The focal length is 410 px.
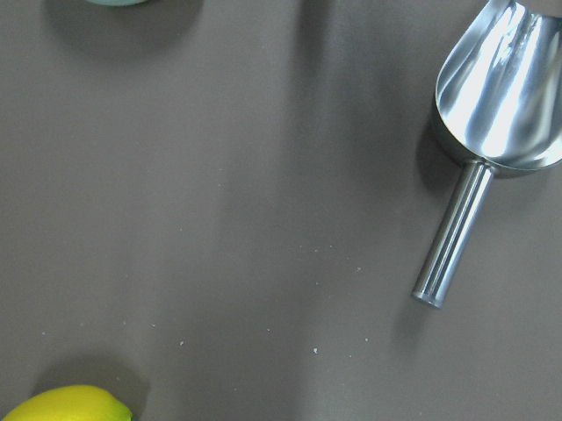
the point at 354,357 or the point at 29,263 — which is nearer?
the point at 354,357

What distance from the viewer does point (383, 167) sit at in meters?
0.301

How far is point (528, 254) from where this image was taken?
28.6 centimetres

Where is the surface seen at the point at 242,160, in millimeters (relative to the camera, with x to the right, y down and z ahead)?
(-30, -37, 309)

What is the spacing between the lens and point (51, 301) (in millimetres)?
309

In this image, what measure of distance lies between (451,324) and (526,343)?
0.051 meters

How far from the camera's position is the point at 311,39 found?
0.316 m

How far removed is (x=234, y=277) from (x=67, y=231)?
0.447 feet

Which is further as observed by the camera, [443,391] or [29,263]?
[29,263]

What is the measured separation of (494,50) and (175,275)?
0.280m

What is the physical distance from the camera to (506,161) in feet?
0.855

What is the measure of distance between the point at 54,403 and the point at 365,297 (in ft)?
0.709

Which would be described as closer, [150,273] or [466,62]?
[466,62]

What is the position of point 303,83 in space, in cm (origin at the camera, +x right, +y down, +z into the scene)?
(1.6, -9.7, 31.3)

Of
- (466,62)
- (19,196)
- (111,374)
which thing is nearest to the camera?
(466,62)

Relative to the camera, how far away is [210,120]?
315 millimetres

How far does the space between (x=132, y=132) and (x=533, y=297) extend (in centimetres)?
31.9

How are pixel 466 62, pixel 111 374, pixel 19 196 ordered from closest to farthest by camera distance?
pixel 466 62 → pixel 111 374 → pixel 19 196

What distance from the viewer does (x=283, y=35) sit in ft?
1.044

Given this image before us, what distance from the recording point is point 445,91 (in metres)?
0.267

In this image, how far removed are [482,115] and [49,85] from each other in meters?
0.330

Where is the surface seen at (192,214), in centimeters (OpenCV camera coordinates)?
(-6.8, 0.4, 30.8)

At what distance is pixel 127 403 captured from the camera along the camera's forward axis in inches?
11.69
